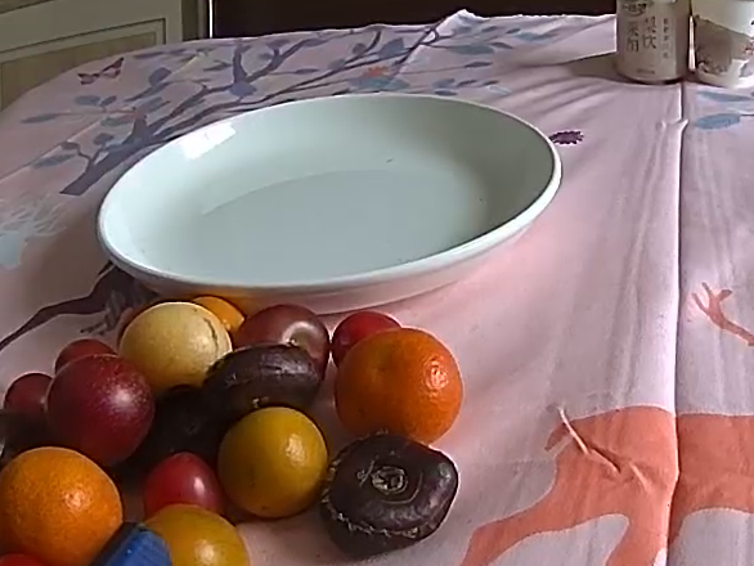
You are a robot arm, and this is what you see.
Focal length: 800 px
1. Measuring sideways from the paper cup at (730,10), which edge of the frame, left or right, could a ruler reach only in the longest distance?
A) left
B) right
A
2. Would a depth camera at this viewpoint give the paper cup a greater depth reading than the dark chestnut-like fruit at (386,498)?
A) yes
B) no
A
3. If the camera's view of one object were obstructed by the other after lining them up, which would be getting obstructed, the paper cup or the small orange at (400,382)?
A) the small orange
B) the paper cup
B
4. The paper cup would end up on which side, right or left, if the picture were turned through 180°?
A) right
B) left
B
